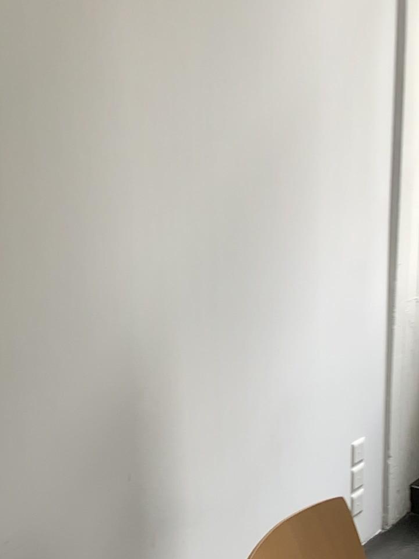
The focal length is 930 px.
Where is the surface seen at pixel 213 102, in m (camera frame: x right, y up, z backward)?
(0.01, 0.45, -2.44)

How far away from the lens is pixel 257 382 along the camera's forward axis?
2.73 metres

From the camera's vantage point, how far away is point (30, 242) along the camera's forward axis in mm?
1980

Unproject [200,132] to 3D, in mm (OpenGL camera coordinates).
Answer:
(-23, 369, -2408)

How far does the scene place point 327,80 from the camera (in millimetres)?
2859

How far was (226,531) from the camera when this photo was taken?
2689 millimetres

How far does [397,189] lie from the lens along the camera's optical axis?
330cm

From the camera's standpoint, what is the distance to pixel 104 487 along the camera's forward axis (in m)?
2.24

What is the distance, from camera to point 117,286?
2.22 metres

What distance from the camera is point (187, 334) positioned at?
245cm

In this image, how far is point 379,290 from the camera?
3286 mm

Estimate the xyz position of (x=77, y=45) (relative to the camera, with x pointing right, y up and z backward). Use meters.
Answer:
(-0.28, 0.50, -2.04)
